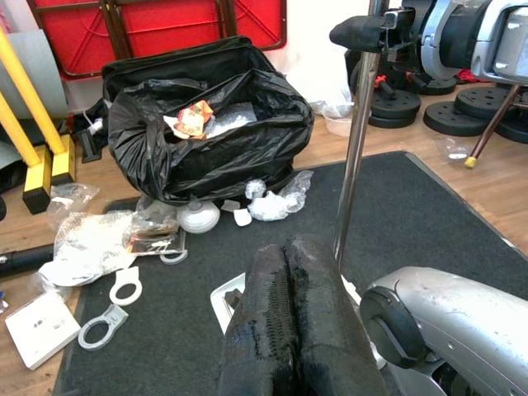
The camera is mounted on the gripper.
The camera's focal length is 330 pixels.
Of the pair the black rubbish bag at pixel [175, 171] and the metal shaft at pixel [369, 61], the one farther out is the black rubbish bag.
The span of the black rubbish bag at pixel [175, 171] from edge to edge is 49.8 cm.
